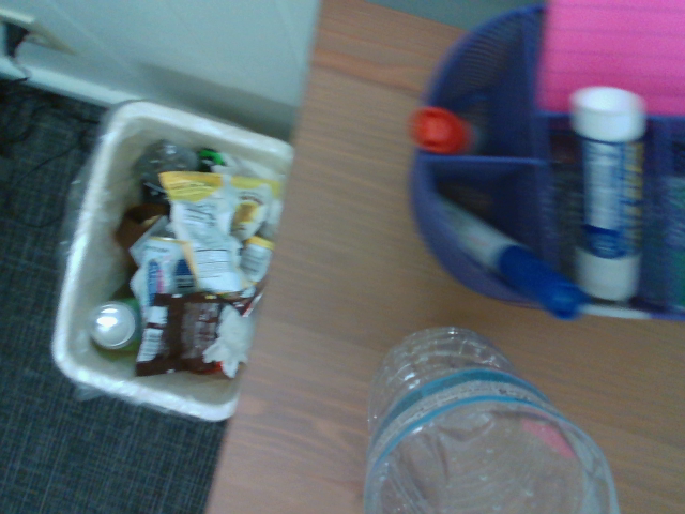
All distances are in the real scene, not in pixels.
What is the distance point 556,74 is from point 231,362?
0.576 meters

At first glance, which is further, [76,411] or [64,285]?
[76,411]

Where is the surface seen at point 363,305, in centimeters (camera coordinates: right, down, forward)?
(1.0, 2.9, 33.9)

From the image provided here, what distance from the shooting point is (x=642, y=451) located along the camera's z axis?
33.6 centimetres

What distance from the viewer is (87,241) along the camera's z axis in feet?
2.276

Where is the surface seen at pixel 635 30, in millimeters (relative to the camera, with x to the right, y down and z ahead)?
(99, -75, 223)

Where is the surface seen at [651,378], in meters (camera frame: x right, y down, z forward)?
(0.157, 0.065, 0.336)

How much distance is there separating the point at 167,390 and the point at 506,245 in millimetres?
530

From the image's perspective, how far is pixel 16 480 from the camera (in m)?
1.082

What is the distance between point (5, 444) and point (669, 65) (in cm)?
115.4

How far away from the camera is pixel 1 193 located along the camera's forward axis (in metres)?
1.102

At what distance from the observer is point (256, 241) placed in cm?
75.3

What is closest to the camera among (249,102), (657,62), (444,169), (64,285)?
(657,62)

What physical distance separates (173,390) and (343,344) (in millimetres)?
409

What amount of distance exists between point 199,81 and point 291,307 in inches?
20.20

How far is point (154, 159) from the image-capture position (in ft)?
2.527

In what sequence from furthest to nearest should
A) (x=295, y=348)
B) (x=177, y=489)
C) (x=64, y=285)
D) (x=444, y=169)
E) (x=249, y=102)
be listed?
(x=177, y=489) → (x=249, y=102) → (x=64, y=285) → (x=295, y=348) → (x=444, y=169)

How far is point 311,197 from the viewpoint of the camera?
341mm

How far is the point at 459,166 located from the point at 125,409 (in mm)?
970

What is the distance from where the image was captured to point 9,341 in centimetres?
109.0

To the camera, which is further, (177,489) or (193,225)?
(177,489)

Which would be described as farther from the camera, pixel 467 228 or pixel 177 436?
pixel 177 436

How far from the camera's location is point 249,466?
1.117 feet
